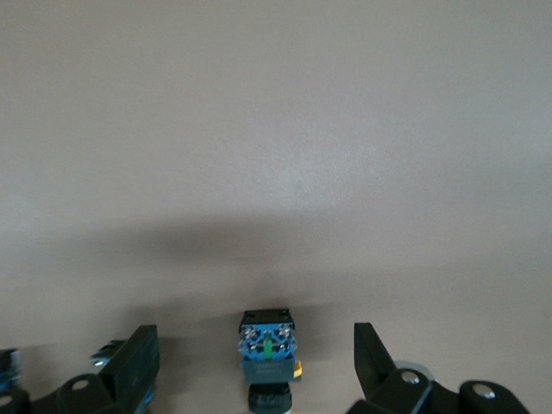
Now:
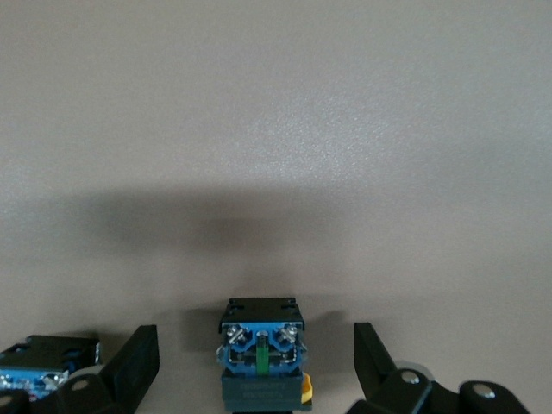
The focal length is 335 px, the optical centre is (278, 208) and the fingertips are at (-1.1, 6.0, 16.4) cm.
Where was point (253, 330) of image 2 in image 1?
[261, 329]
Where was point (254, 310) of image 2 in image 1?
[261, 317]
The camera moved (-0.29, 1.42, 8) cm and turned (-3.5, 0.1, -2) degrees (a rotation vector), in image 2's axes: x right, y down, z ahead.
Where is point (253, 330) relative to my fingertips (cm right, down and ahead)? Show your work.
In image 1: (261, 329)
Lens distortion: small
With the camera's turn undone = (261, 329) rotated by (3.5, -0.1, 2) degrees = (257, 306)
Parallax in y = 306 - 330 = -24 px
Pixels from centre = 306 - 208 = 98 px
Depth = (focal length * move down - pixels from centre * move ahead) / parallax = (335 * 1.42 - 98 * 8) / (-24) = (475.7 - 784) / (-24) = -308.3 / (-24) = 12.8 cm
Right of the camera = (x - centre x) * depth / focal length = (253 - 278) * 12.8 / 335 = -1.0 cm
Down from the camera = (y - centre y) * depth / focal length = (330 - 208) * 12.8 / 335 = 4.7 cm
Offset = (right, down, depth) - fingertips = (-1.0, 4.7, 12.8) - (-1.1, 6.0, 16.4) = (0.1, -1.3, -3.6) cm
If I closed now, would that point be between the fingertips? maybe
